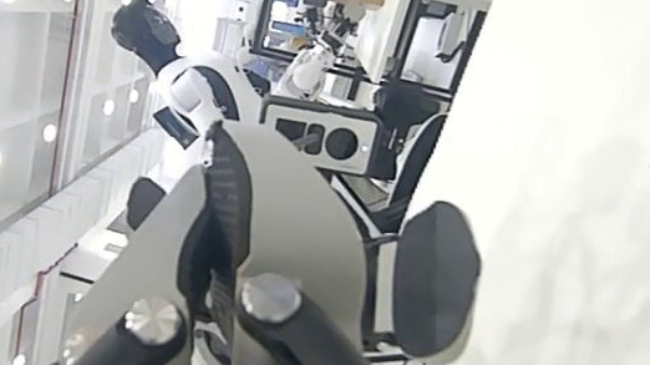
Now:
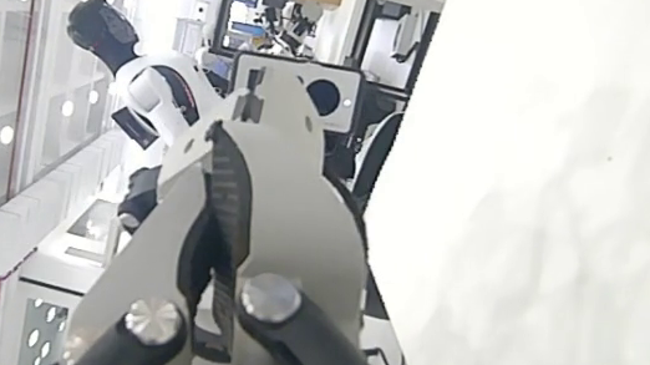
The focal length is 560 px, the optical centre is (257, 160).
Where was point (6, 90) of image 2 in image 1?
[50, 89]
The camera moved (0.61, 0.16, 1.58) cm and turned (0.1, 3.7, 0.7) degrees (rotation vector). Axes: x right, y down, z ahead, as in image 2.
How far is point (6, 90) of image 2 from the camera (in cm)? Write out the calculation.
Match in image 1: (50, 89)
Lens distortion: small
With the camera's turn undone = (50, 89) rotated by (-0.1, -3.7, -0.7) degrees = (7, 91)
Shift in x = 7 − 6 = 1 px, too small to triangulate
Depth by eye ≈ 514.9 cm
